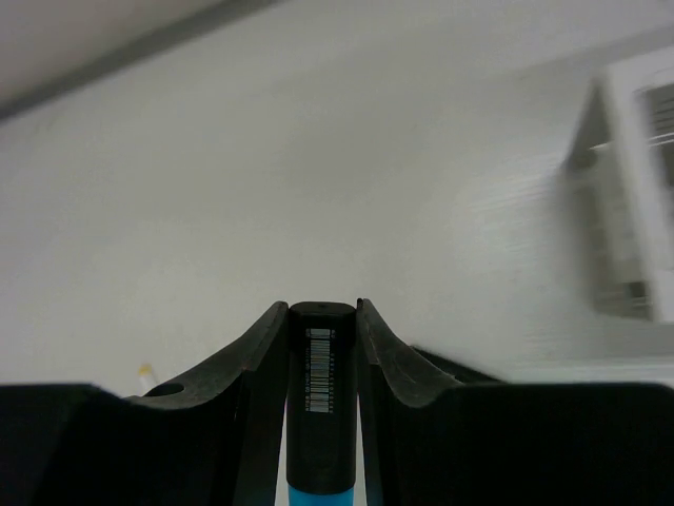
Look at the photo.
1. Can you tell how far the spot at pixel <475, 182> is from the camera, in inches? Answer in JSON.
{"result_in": 12.0}
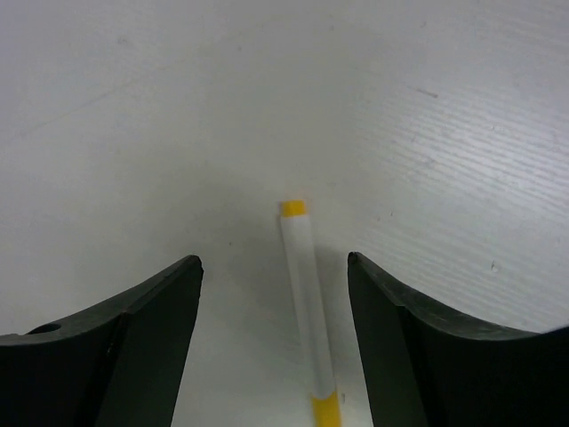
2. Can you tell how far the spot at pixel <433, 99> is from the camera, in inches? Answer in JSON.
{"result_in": 6.0}
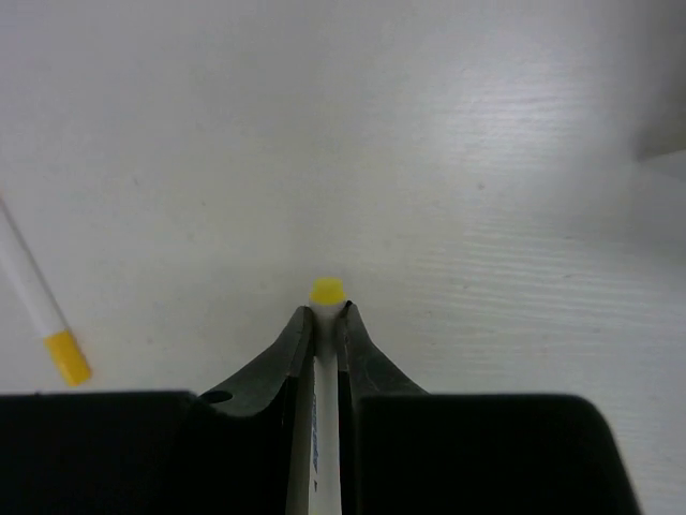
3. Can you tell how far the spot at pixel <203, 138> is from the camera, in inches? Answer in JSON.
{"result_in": 8.3}
